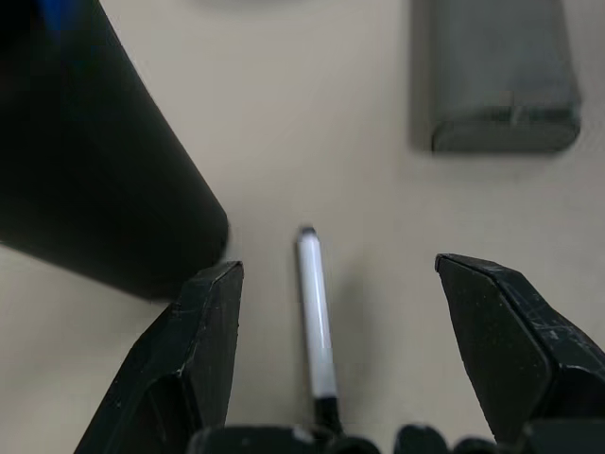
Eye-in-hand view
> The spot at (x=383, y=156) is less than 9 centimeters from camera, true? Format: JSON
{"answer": false}
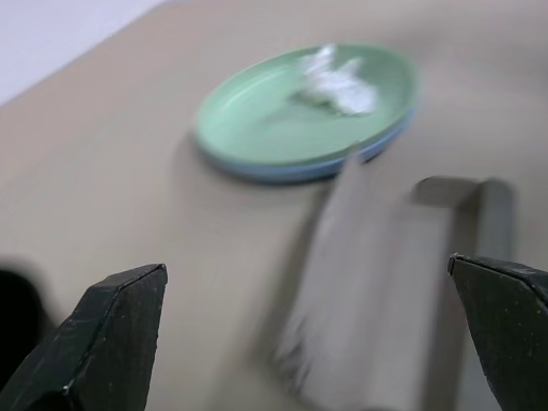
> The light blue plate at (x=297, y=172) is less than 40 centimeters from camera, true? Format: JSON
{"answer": true}
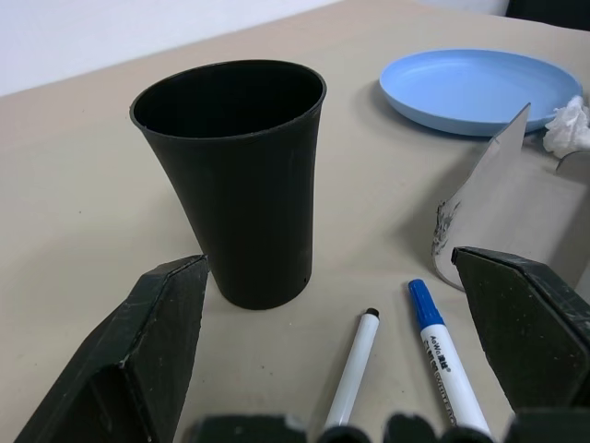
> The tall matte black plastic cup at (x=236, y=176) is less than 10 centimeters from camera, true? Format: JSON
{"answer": false}
